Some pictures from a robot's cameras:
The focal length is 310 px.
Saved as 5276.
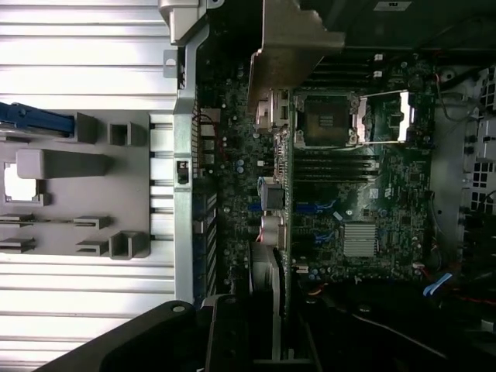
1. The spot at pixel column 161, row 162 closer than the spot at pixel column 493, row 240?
No
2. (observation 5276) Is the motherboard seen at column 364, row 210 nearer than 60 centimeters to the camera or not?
Yes
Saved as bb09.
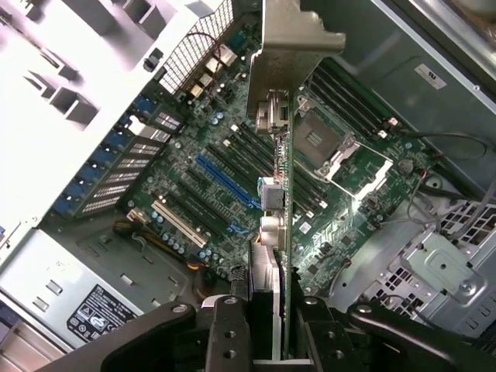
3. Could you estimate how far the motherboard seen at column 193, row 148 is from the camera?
39.9 centimeters
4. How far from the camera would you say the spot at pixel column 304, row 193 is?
39.9 centimeters
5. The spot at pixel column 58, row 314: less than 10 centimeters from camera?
No
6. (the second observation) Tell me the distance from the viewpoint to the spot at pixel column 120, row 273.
29.3 centimeters
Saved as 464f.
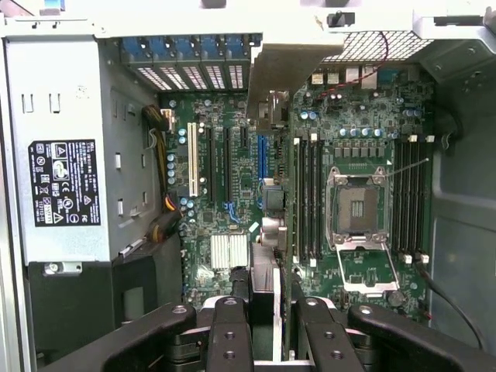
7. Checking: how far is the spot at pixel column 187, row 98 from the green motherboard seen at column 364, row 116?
21.1 centimeters
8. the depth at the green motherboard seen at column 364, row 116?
36.3 centimeters
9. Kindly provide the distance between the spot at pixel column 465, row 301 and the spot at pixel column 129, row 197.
35.4 centimeters
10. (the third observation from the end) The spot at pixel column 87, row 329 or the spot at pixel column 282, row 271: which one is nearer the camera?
The spot at pixel column 282, row 271
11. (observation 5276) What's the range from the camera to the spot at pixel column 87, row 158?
38.0 centimeters
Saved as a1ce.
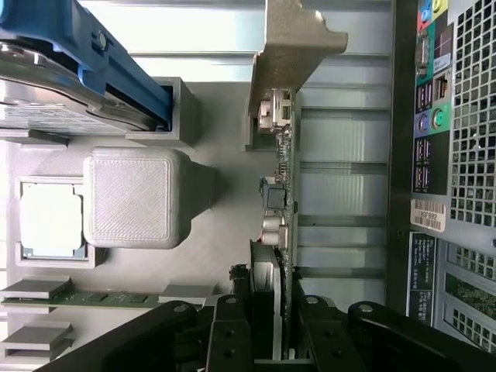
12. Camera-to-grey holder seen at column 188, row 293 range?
21.2 centimeters
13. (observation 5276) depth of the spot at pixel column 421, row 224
41.2 centimeters
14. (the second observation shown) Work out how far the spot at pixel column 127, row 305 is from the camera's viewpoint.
26.7 centimeters
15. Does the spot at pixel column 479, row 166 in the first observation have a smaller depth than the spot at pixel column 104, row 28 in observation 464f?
No
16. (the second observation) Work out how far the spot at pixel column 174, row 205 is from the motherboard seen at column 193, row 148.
8.0 centimeters
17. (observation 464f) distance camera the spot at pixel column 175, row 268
33.4 centimeters
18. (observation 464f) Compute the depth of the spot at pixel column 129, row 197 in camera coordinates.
27.3 centimeters
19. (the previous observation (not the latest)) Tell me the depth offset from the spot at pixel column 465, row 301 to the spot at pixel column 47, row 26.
-10.0 centimeters
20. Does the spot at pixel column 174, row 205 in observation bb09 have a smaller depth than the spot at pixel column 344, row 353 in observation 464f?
No
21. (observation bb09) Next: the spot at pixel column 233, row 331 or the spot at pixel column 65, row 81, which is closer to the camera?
The spot at pixel column 233, row 331
